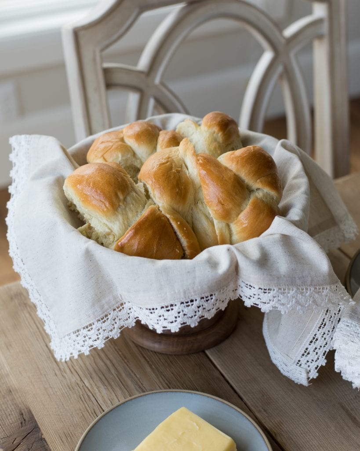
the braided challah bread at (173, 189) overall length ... 8.9 inches.
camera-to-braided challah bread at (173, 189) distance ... 34.0 inches.
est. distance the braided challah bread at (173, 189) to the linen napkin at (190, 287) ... 4.7 inches.
